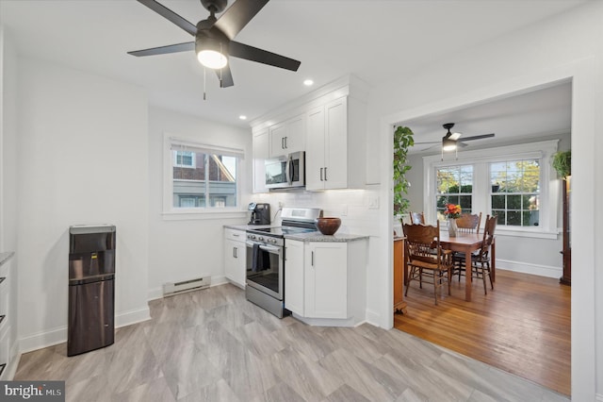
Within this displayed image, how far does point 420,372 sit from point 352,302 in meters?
0.88

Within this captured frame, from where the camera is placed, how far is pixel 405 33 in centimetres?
209

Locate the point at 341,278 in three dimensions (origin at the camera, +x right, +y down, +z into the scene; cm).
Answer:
(40, 78, 279)

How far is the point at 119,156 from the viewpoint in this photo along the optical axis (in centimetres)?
289

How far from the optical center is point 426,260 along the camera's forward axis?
3715 millimetres

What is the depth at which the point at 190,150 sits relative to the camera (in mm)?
4070

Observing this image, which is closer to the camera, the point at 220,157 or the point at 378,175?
the point at 378,175

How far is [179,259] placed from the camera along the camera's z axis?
3.90m

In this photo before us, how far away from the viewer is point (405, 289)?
4.04m

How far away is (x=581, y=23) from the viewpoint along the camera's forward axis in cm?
179

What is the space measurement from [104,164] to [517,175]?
6.57 metres

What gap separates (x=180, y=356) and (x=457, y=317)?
2864 mm

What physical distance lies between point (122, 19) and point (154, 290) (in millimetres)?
3069

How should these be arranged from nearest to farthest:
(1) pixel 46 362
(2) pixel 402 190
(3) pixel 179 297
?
(1) pixel 46 362 → (2) pixel 402 190 → (3) pixel 179 297

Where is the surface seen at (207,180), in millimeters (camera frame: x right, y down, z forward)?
(-1457, -315, 4297)

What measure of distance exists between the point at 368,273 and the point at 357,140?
145 cm

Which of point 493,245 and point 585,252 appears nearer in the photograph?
point 585,252

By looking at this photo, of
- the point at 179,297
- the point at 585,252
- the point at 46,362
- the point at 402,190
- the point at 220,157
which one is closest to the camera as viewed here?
the point at 585,252

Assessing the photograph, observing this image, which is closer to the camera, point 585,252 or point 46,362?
point 585,252

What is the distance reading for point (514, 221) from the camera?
5.28 meters

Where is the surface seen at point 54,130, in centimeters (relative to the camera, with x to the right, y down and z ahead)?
(-229, -65, 256)

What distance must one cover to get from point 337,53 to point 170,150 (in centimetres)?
266

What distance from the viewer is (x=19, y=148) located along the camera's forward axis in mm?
2395
